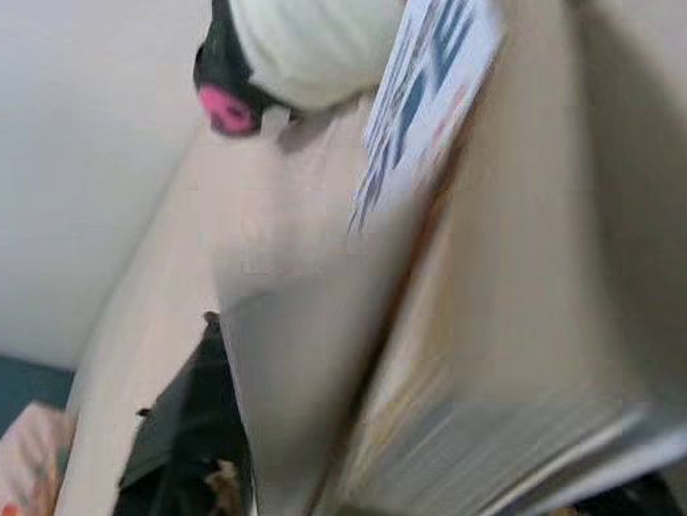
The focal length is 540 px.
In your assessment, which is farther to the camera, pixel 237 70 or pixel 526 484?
pixel 237 70

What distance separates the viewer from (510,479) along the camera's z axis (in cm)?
6.6

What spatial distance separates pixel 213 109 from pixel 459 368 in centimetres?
28.1

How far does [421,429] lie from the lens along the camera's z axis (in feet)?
0.21

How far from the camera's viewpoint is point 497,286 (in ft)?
0.25

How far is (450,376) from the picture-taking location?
0.215 feet

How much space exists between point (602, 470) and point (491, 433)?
0.01 metres

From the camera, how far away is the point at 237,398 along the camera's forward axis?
70 millimetres

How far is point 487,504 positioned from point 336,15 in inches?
7.63

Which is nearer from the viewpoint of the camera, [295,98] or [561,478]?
[561,478]

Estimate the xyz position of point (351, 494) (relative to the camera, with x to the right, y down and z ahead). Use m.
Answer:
(0.001, 0.030, 0.068)

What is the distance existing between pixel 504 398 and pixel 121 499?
4.7 cm

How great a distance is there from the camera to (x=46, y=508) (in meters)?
0.69

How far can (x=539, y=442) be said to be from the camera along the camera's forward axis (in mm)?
63

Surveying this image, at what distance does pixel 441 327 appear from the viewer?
0.07 m

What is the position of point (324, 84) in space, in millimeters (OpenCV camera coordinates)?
(-9, -84, 255)

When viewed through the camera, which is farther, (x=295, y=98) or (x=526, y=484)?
(x=295, y=98)

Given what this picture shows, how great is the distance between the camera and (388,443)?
6.5 centimetres

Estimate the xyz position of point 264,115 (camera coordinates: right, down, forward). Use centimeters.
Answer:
(-4.6, -8.4, 30.8)
